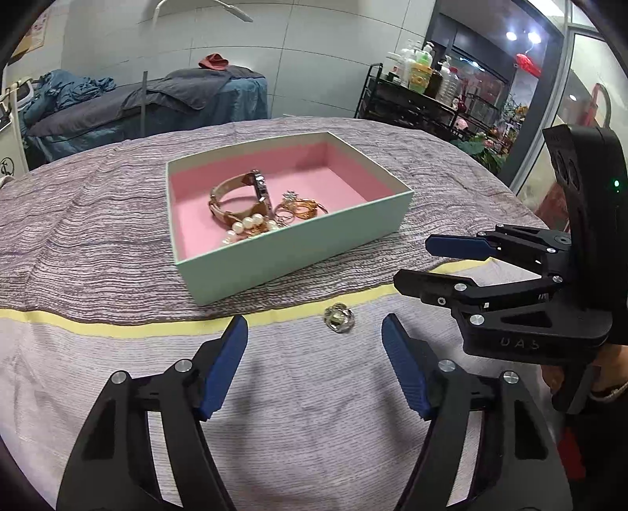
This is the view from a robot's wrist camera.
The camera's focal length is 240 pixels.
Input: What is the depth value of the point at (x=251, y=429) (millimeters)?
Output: Approximately 103 millimeters
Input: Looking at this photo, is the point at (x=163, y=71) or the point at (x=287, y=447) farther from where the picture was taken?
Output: The point at (x=163, y=71)
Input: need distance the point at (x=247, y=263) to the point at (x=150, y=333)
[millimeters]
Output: Approximately 87 millimeters
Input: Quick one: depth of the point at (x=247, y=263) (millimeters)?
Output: Approximately 152 millimeters
